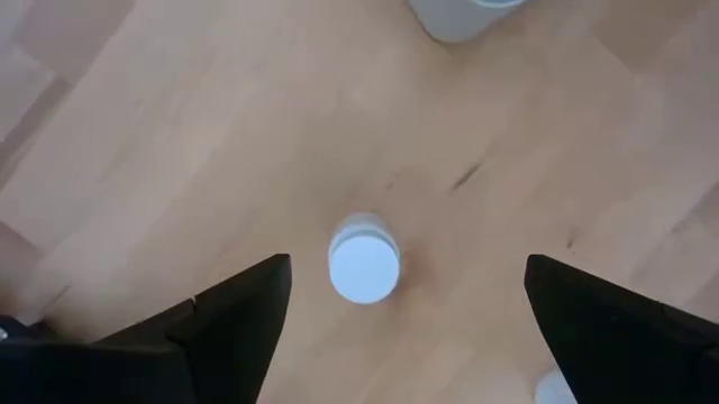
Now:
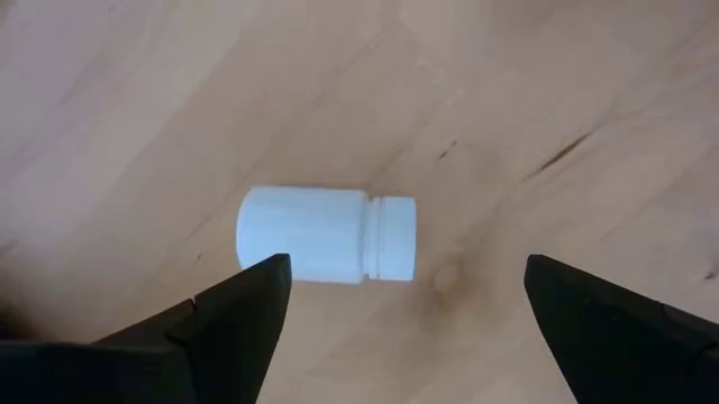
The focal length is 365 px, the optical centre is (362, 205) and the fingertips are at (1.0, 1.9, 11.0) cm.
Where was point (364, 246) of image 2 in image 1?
[344, 255]
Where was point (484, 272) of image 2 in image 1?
[428, 263]
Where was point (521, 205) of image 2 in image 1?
[446, 212]
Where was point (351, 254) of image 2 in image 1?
[335, 261]
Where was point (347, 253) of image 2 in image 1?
[333, 261]
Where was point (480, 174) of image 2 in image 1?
[416, 194]
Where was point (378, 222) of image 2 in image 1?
[351, 237]
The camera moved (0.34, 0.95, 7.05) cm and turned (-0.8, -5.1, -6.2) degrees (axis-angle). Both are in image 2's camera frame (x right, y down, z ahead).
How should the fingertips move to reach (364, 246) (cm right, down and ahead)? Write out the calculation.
Same point in image 1: (344, 255)
Lens distortion: small
With the camera's turn undone = (344, 255) rotated by (0.8, 5.1, 6.2) degrees = (371, 249)
Parallax in x = 371 - 364 = 7 px, too small to triangulate
Estimated depth ≈ 14.7 cm
Right of the camera = (x - centre x) · depth / focal length = (364 - 362) · 14.7 / 365 = 0.1 cm
Down from the camera = (y - centre y) · depth / focal length = (246 - 205) · 14.7 / 365 = 1.7 cm
From the fingertips = (right, down, depth) - fingertips = (0.1, 1.7, 14.7) - (1.0, 1.9, 11.0) = (-0.9, -0.2, 3.7) cm
Would the fingertips close on that exact spot? no
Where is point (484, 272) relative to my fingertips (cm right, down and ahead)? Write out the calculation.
Same point in image 1: (428, 263)
Lens distortion: small
With the camera's turn undone = (428, 263) rotated by (0.8, 5.1, 6.2) degrees = (455, 268)
Parallax in x = 455 - 484 = -29 px
Pixels from centre = 455 - 362 = 93 px
Depth = (focal length · move right - pixels from centre · move ahead) / parallax = (365 · 0.34 - 93 · 7.05) / (-29) = (124.1 - 655.65) / (-29) = -531.55 / (-29) = 18.3 cm
Right of the camera = (x - centre x) · depth / focal length = (484 - 362) · 18.3 / 365 = 6.1 cm
Down from the camera = (y - centre y) · depth / focal length = (272 - 205) · 18.3 / 365 = 3.4 cm
From the fingertips = (right, down, depth) - fingertips = (6.1, 3.4, 18.3) - (1.0, 1.9, 11.0) = (5.1, 1.5, 7.3) cm
Would the fingertips close on that exact spot? no
